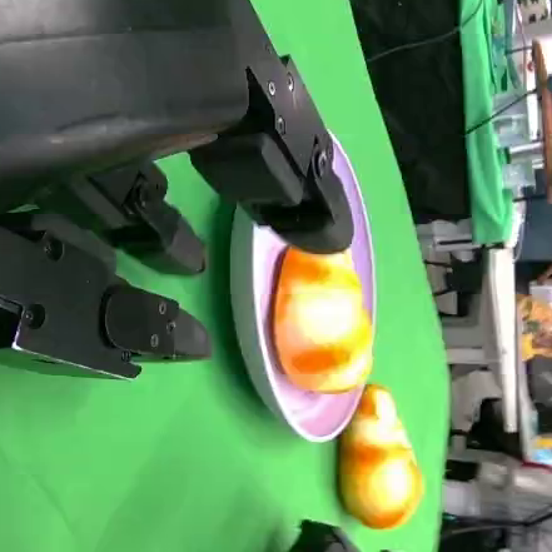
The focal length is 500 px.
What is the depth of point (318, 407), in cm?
31.8
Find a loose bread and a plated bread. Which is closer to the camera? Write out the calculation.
Loose bread: at (379, 467), depth ≈ 34.6 cm
Plated bread: at (321, 317), depth ≈ 27.1 cm
Compare the depths: 27.1 < 34.6
Closer to the camera: plated bread
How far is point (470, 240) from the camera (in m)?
1.03
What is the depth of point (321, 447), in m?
0.34
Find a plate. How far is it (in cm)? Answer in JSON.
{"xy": [249, 331], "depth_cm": 23.1}
